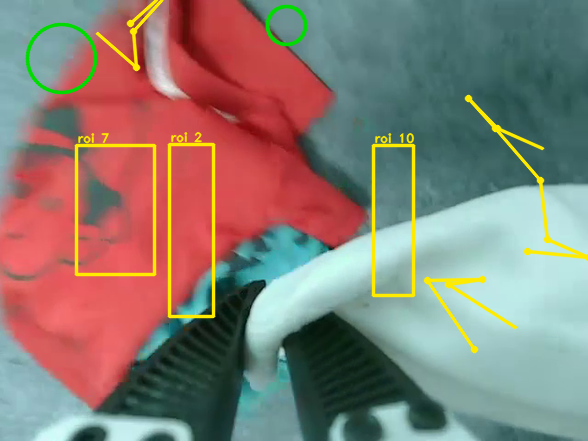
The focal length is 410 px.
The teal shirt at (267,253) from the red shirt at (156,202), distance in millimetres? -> Somewhere around 63mm.
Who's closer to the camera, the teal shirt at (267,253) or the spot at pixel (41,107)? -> The teal shirt at (267,253) is closest.
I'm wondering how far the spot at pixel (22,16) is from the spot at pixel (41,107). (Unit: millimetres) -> 65mm or so.
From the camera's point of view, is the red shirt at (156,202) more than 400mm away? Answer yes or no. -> No
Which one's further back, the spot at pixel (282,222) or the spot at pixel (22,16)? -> The more distant is the spot at pixel (22,16).
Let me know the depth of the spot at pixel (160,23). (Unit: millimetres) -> About 231mm.
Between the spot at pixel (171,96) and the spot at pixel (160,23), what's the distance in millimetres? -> Best guess: 41mm.
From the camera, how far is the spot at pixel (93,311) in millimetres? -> The spot at pixel (93,311) sits about 213mm away.
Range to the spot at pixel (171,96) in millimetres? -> Looks like 231mm.
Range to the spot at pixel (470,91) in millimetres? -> That's 236mm.
